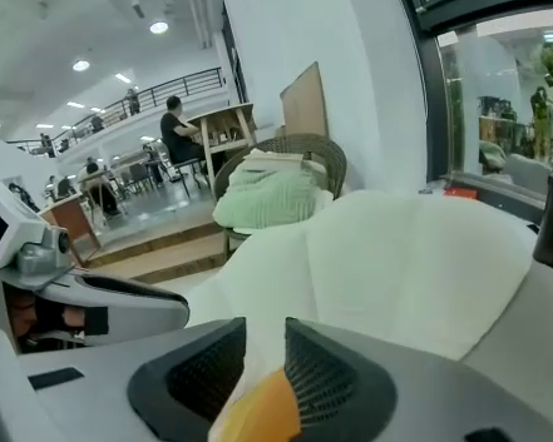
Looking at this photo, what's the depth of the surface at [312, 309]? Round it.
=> 0.40 meters.
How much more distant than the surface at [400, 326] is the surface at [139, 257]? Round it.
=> 0.98 meters.
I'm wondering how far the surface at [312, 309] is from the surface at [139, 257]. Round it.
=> 1.47 meters.
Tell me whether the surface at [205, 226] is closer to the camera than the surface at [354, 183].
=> No.
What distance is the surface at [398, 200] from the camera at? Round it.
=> 0.36 meters.
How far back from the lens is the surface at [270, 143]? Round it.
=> 0.89 meters.
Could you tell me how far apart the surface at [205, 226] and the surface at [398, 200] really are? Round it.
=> 1.31 meters.
